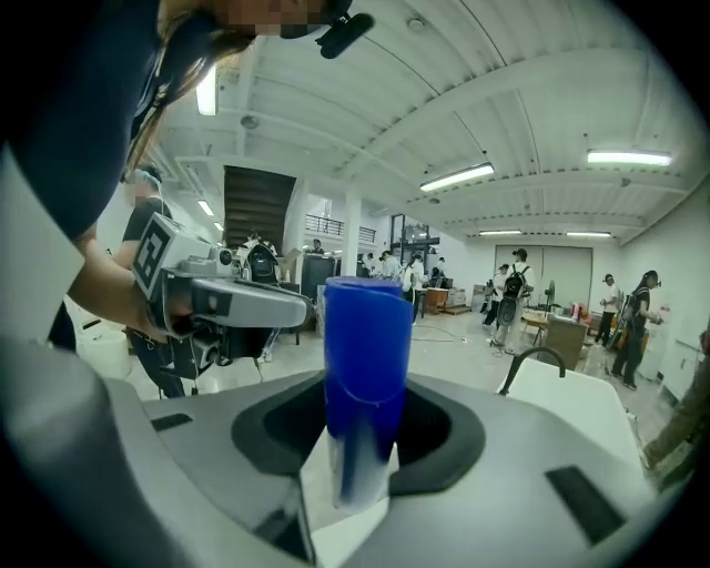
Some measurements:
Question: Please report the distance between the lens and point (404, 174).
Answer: It's 258.0 centimeters away.

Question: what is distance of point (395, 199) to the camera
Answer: Roughly 359.5 centimeters from the viewpoint.

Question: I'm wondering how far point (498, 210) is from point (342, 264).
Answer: Straight line: 411.7 centimeters.

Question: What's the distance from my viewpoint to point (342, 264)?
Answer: Somewhere near 326.4 centimeters.

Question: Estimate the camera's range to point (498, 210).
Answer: Looks like 320.6 centimeters.

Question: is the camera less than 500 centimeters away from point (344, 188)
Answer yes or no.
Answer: yes

